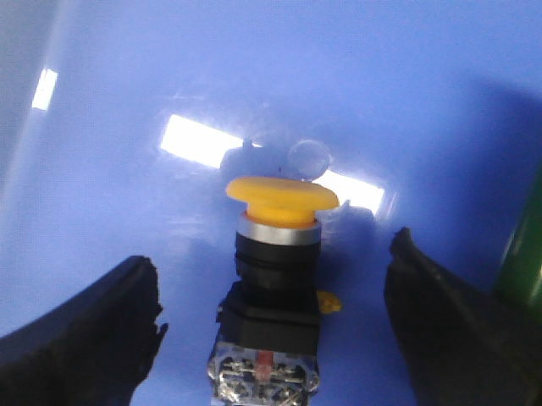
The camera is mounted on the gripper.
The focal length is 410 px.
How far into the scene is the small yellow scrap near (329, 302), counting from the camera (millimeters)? The small yellow scrap near (329, 302) lies at roughly 150 millimeters from the camera.
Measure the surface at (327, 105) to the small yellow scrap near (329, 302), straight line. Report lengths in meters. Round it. The 3D distance between the surface at (327, 105) and the small yellow scrap near (329, 302) comes to 0.07 meters.
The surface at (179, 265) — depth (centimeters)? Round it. From the viewpoint of this photo, the surface at (179, 265) is 16 centimeters away.
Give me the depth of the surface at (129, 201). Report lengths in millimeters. The distance from the camera to the surface at (129, 201) is 161 millimeters.
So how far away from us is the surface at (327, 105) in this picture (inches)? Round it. The distance from the camera to the surface at (327, 105) is 6 inches.
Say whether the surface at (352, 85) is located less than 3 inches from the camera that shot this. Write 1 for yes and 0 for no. 0
